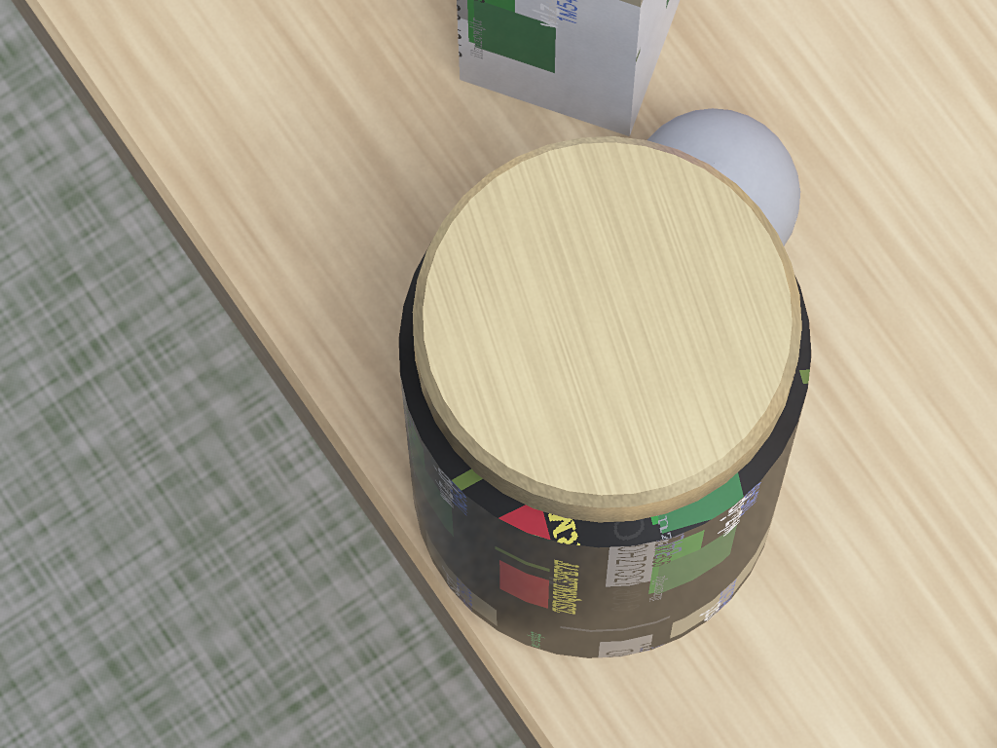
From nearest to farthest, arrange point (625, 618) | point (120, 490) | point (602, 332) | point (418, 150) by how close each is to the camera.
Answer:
point (602, 332) < point (625, 618) < point (418, 150) < point (120, 490)

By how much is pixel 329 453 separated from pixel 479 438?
15.3cm

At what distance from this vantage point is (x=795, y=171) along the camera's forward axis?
0.814 m

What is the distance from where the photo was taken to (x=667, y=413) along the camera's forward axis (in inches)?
27.25

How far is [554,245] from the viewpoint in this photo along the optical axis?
2.303 feet

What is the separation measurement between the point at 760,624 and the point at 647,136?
117 millimetres

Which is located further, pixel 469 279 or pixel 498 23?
pixel 498 23

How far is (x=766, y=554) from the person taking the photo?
2.675 feet

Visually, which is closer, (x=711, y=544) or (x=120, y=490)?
(x=711, y=544)

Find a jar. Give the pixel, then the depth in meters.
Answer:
[601,393], 0.693 meters

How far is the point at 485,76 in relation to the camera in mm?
839

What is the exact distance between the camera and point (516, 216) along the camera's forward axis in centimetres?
70.4

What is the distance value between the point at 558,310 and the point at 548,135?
15.2 cm

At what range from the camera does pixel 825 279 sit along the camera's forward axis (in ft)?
2.735

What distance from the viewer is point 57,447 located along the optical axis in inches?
64.30

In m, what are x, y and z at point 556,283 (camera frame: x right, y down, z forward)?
(0.011, -0.017, 0.700)

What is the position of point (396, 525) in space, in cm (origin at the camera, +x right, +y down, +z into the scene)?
(-2.3, 3.4, 81.8)

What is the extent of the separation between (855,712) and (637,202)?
156mm
